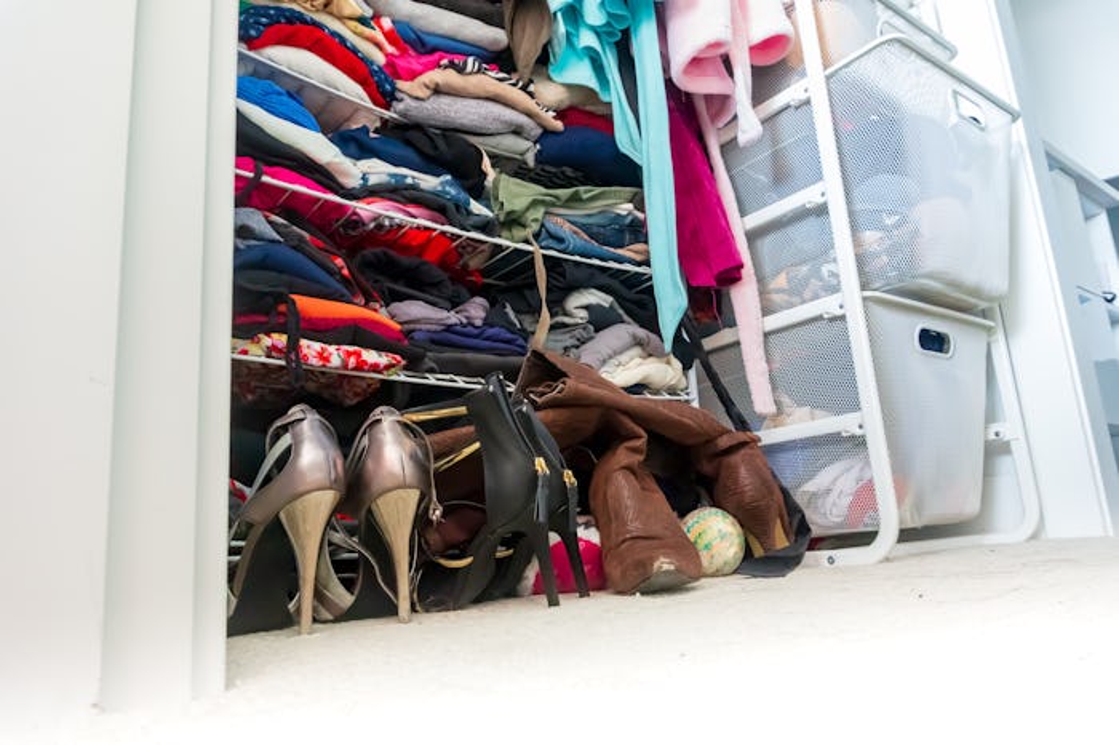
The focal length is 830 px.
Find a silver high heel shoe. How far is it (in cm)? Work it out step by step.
Location: (298, 518)
Opposite edges: (258, 630), (314, 410)
Span in pixels = sqrt((314 - 258)^2 + (630 - 410)^2) = 227 px
Physical span: about 19.0 cm
Depth = focal length * physical span / span in pixels = 830 * 19.0 / 227 = 69.5 cm
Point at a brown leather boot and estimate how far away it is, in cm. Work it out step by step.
Location: (638, 523)
Opposite edges: (613, 418), (661, 589)
Span in pixels = sqrt((661 - 613)^2 + (589 - 418)^2) = 178 px
Physical span: about 16.9 cm
Depth = focal length * physical span / span in pixels = 830 * 16.9 / 178 = 78.8 cm
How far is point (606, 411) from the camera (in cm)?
88.8
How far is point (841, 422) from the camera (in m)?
1.003
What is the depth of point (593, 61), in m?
1.162
